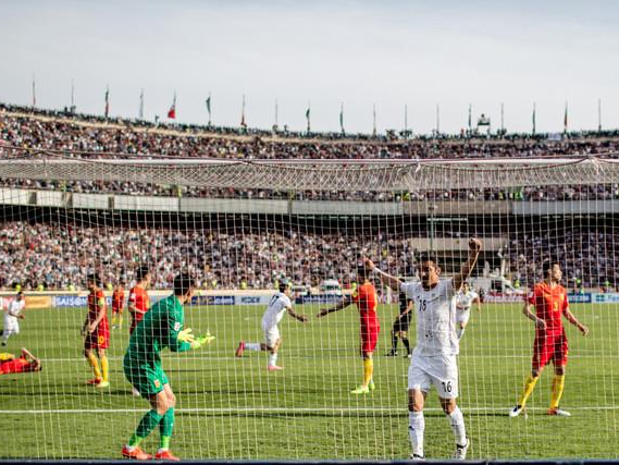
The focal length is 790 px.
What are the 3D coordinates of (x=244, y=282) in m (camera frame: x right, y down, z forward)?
(-3.13, 2.40, 37.73)

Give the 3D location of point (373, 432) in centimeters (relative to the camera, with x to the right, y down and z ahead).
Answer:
(83, 260, 1021)

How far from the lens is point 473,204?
102 feet

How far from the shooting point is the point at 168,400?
8.61 m

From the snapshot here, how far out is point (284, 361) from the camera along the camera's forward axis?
64.3ft

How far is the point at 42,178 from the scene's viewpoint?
11775mm

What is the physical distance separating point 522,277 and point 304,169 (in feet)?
123

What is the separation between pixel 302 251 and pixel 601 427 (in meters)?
21.2

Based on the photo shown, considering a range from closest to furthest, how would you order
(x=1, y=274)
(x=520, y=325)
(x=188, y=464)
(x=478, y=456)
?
(x=188, y=464) → (x=478, y=456) → (x=520, y=325) → (x=1, y=274)

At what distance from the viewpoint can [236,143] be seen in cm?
7732

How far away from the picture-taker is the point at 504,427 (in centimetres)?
1052

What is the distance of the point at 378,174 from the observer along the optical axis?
36.4 feet

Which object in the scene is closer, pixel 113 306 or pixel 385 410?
pixel 385 410

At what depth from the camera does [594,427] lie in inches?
413

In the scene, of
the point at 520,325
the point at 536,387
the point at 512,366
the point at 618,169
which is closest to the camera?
the point at 618,169

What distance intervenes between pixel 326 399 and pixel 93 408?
12.6 feet

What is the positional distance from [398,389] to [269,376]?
10.4 ft

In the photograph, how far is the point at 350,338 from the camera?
27.0 m

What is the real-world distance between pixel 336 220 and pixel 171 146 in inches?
1933

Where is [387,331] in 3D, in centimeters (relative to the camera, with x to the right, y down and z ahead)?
(284, 359, 2852)

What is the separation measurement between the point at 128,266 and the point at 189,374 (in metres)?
22.7

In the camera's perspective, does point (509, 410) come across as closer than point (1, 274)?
Yes

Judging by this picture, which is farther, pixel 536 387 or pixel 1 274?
pixel 1 274
